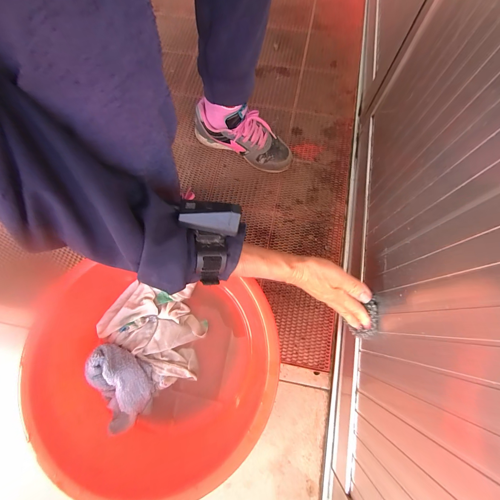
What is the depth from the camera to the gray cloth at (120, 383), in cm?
40.4
